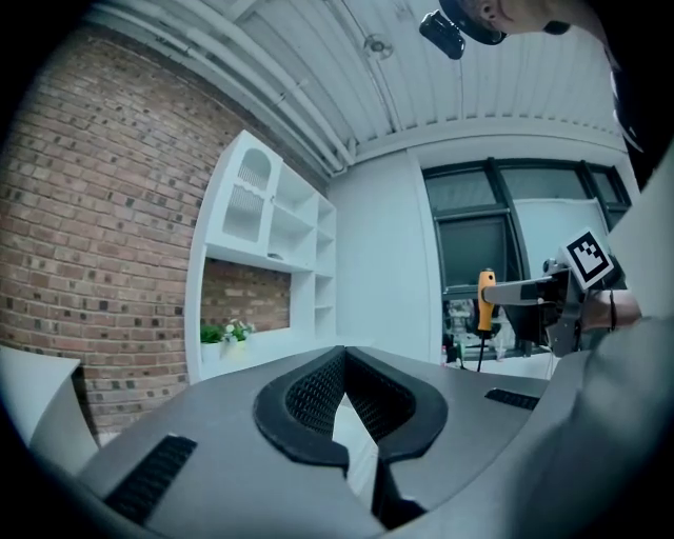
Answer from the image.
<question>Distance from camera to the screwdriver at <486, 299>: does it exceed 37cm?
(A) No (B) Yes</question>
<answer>A</answer>
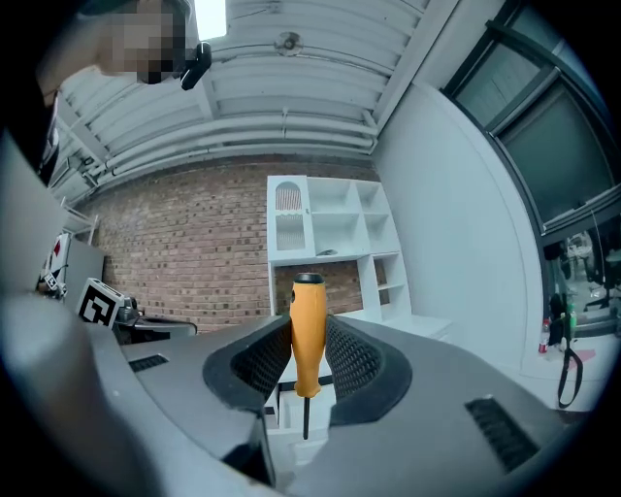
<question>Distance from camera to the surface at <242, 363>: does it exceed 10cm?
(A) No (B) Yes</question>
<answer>A</answer>
